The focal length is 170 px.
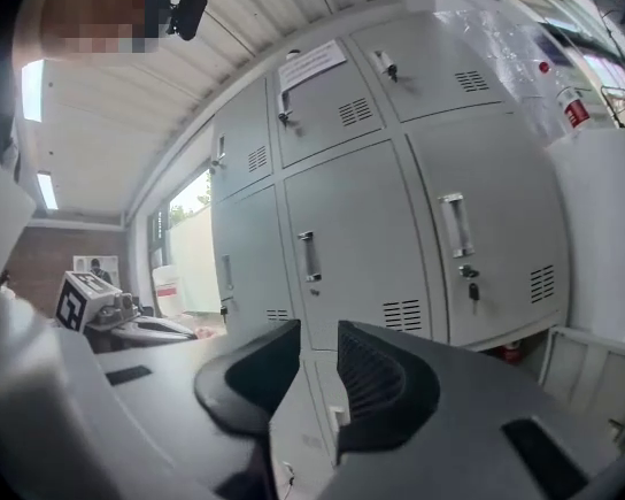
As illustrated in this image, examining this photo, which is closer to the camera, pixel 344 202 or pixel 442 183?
pixel 442 183

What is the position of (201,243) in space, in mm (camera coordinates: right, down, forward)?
(-1338, -71, 1911)

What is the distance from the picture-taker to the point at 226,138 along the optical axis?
1.733 ft

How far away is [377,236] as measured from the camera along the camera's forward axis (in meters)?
0.316

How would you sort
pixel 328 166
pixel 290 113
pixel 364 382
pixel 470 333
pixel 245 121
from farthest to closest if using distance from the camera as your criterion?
pixel 245 121 > pixel 290 113 > pixel 328 166 > pixel 470 333 > pixel 364 382

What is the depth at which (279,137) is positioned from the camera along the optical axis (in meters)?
0.418

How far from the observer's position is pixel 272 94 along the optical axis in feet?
1.422

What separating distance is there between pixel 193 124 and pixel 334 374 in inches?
88.16

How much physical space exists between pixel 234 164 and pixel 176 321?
1.514 meters

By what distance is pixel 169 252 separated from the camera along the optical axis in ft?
7.828

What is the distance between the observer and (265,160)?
0.439 meters

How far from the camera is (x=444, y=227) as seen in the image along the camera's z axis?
24.9cm

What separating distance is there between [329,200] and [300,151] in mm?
155

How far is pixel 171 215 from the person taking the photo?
94.82 inches

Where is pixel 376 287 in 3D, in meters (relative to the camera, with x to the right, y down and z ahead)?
(0.122, 0.074, 0.320)

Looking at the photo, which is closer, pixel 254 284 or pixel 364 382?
pixel 364 382

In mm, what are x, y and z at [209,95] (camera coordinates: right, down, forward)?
(-1035, -1489, 1206)

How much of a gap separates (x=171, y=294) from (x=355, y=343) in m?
1.835

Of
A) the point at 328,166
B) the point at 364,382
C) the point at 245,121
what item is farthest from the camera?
the point at 245,121

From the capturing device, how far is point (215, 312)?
1.813 m

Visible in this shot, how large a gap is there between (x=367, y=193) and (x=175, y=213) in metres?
3.096

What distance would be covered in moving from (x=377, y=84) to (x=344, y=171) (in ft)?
0.800

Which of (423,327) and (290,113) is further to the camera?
(290,113)
